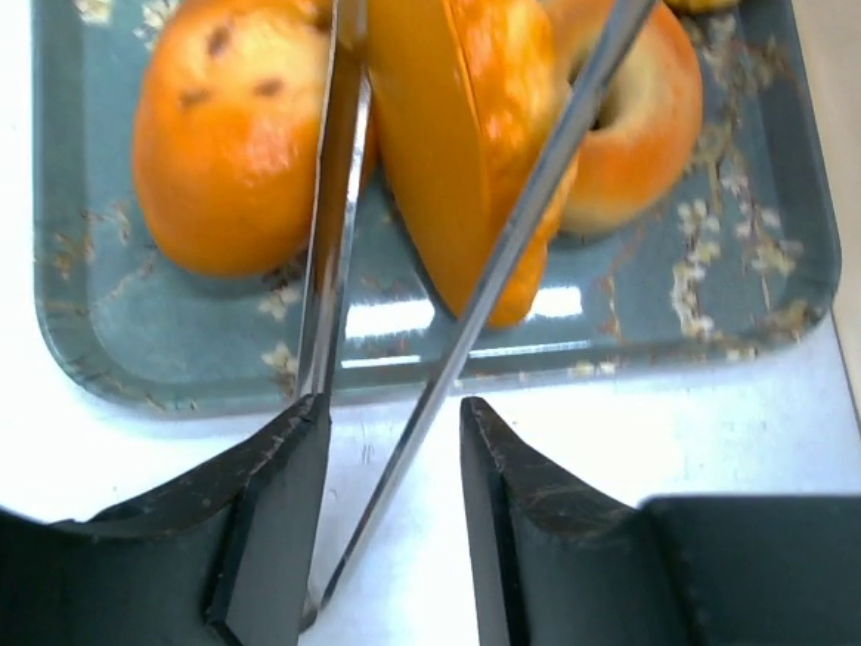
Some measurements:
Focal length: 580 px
If the photo were cut along a vertical line running between the donut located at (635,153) and the orange pastry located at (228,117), which piece would hold the orange pastry, the right or left one?
A) right B) left
B
Would the claim 'the donut sits to the left of the orange pastry from the camera's view' be accurate?
A) yes B) no
B
